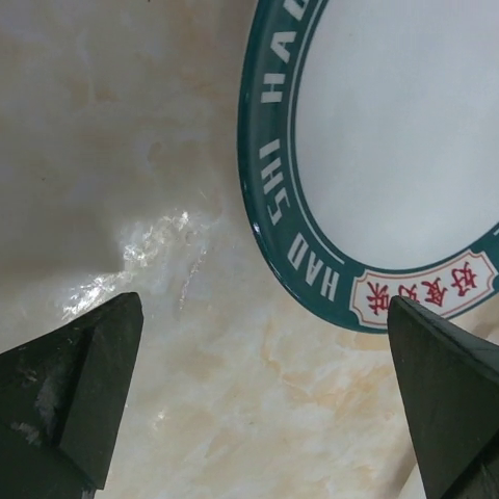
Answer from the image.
Operator: What's the distance from the claw tips to the teal-rimmed plate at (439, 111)?
Robot: Something like 0.11 metres.
